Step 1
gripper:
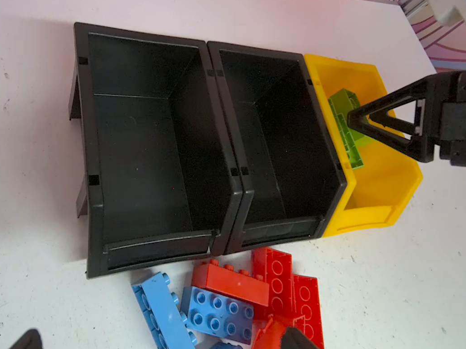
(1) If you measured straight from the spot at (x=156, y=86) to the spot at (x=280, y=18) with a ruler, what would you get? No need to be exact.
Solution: 29 cm
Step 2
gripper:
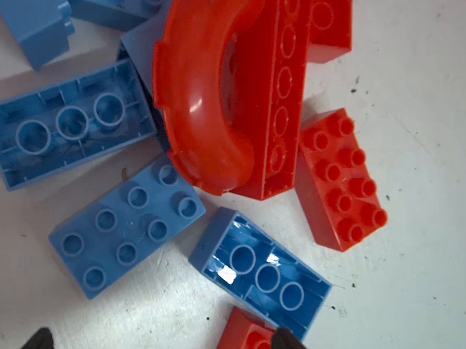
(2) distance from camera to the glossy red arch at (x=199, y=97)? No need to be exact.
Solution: 11 cm
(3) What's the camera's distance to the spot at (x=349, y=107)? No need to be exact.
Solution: 20 cm
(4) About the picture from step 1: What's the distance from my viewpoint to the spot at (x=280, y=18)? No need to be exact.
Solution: 50 cm
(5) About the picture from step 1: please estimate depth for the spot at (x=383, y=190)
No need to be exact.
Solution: 42 cm
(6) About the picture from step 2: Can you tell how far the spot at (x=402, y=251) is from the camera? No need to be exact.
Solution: 22 cm
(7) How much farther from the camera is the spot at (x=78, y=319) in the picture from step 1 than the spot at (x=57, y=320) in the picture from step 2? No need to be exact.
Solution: 9 cm
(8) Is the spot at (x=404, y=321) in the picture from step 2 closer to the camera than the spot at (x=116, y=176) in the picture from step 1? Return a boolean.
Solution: True
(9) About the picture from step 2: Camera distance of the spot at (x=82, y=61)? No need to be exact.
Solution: 13 cm
